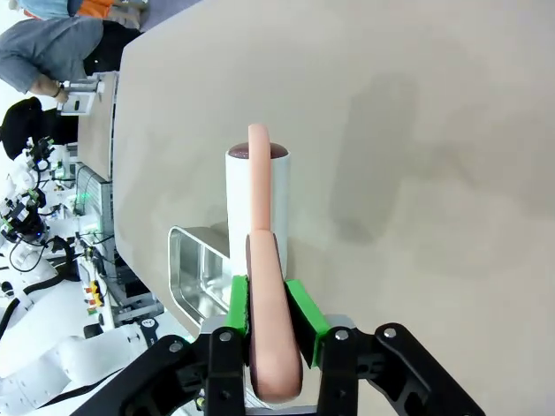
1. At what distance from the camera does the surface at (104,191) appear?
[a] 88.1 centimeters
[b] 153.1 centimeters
b
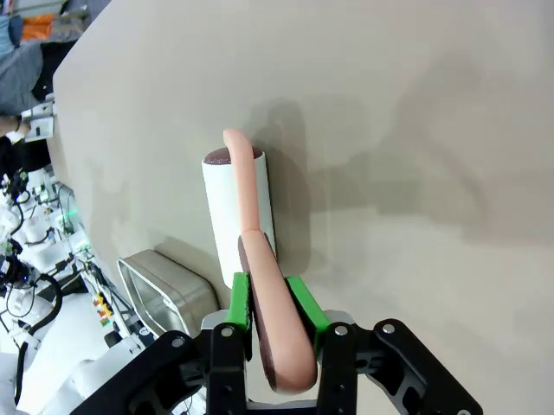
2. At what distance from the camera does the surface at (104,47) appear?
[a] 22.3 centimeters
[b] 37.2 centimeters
b
